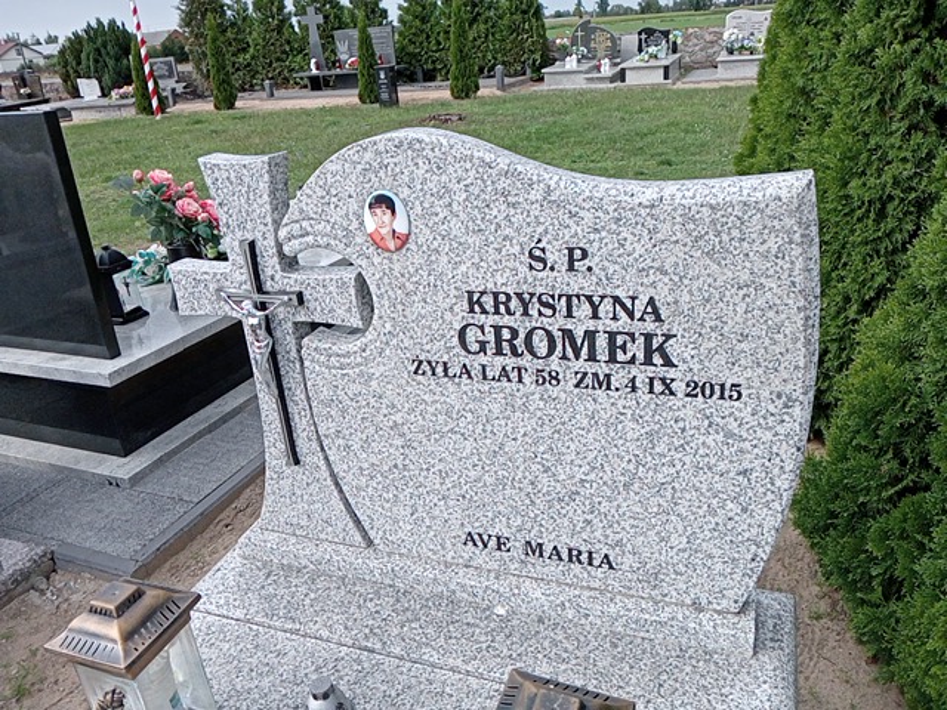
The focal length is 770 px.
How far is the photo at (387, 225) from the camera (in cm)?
120.0
